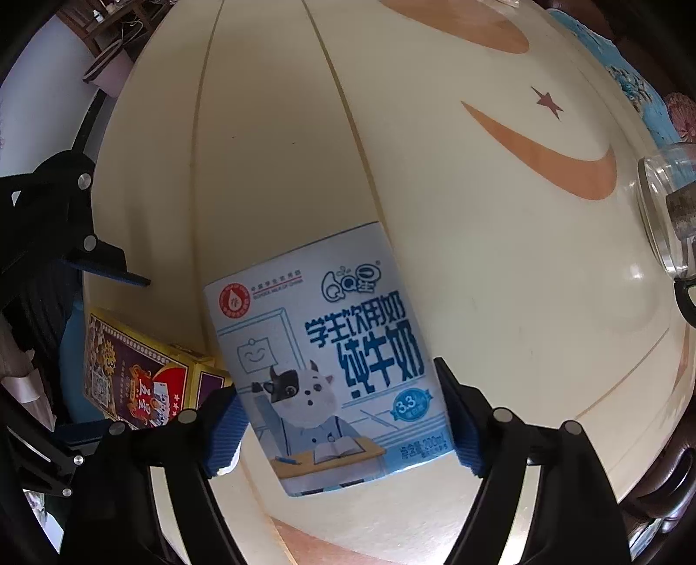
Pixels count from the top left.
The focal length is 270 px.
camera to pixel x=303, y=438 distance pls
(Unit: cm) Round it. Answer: The depth is 7 centimetres.
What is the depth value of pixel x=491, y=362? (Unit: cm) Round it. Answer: That's 12 centimetres.
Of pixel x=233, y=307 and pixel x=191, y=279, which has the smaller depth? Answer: Pixel x=233, y=307 is closer to the camera.
